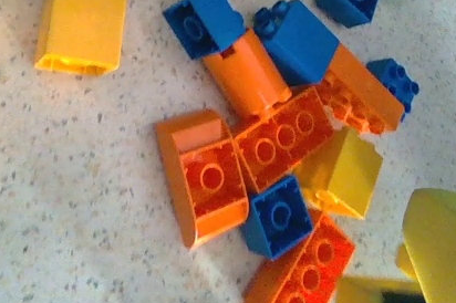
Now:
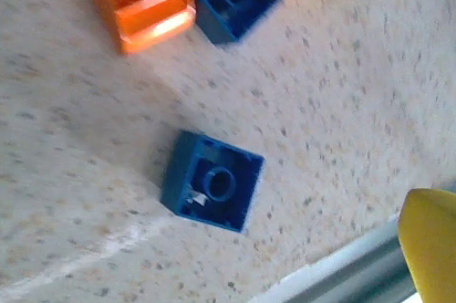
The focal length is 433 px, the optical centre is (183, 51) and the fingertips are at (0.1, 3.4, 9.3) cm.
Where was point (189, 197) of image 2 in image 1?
out of view
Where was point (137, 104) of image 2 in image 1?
[178, 288]
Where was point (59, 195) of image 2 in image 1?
out of view
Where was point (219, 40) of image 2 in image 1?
[255, 247]
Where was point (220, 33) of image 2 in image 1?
[259, 243]
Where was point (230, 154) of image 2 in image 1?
out of view
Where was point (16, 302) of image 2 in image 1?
out of view
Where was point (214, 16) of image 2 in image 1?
[260, 230]
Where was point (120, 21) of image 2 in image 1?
[191, 225]
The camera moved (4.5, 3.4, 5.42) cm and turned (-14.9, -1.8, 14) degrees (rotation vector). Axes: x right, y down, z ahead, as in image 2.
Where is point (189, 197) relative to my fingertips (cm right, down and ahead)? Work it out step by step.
In image 1: out of view, so can't triangulate
Depth by eye: about 17.0 cm
Right of the camera = (x - centre x) * depth / focal length = (189 - 183) * 17.0 / 433 = 0.2 cm
Down from the camera = (y - centre y) * depth / focal length = (197 - 51) * 17.0 / 433 = 5.7 cm
From the fingertips = (right, down, depth) - fingertips = (0.2, 5.7, 17.0) - (0.1, 3.4, 9.3) = (0.1, 2.3, 7.7) cm
Would closing now pinch that exact spot? no
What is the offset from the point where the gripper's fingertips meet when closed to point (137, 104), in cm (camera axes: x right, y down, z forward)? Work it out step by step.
In image 1: (178, 288)
Lens distortion: small
Without the rotation = (178, 288) rotated by (14.9, 1.8, -14) degrees = (231, 152)
Parallax in x = 231 - 137 = 94 px
Pixels from centre = 231 - 183 = 48 px
Depth = (focal length * move right - pixels from centre * move ahead) / parallax = (433 * 4.5 - 48 * 5.42) / 94 = (1948.5 - 260.16) / 94 = 1688.34 / 94 = 18.0 cm
Right of the camera = (x - centre x) * depth / focal length = (137 - 183) * 18.0 / 433 = -1.9 cm
Down from the camera = (y - centre y) * depth / focal length = (104 - 51) * 18.0 / 433 = 2.2 cm
From the fingertips = (right, down, depth) - fingertips = (-1.9, 2.2, 18.0) - (0.1, 3.4, 9.3) = (-2.0, -1.2, 8.7) cm
Would closing now pinch that exact spot? no
